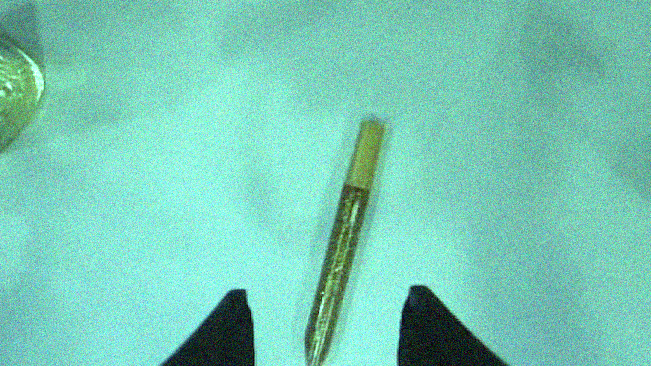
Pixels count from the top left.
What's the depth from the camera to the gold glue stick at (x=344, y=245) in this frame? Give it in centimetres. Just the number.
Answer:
26.2
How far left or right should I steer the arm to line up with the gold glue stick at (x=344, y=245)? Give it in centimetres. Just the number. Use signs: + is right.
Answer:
1.3
